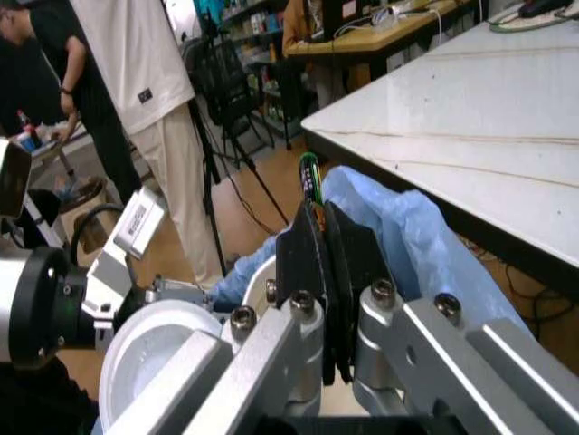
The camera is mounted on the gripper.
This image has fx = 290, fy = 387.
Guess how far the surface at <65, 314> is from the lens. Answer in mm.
206
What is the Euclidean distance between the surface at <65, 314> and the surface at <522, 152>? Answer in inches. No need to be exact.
20
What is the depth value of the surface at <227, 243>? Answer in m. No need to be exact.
2.06
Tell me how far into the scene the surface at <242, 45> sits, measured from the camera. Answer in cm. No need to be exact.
384
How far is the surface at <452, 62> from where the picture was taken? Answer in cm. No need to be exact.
72
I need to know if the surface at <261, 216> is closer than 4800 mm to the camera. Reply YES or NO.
YES
